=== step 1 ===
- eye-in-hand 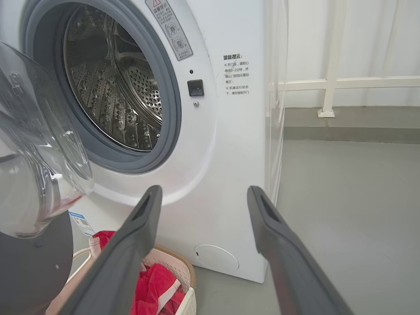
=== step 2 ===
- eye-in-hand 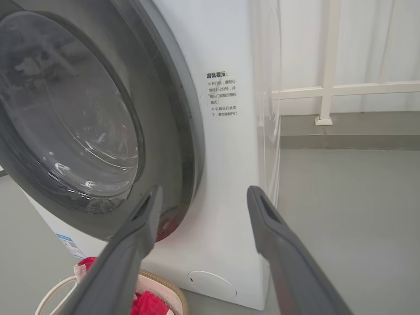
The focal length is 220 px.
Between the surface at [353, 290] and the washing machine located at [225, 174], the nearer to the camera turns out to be the washing machine located at [225, 174].
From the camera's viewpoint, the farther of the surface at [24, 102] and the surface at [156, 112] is the surface at [24, 102].
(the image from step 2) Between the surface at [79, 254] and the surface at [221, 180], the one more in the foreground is the surface at [221, 180].
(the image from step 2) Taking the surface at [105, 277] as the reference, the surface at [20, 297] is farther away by 51.1 cm.
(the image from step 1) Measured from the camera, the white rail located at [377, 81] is 102.0 cm away.
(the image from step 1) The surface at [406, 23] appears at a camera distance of 92.0 cm.
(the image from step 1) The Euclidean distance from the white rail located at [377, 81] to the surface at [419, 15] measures 27.5 cm.
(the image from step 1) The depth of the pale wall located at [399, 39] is 95.4 cm.
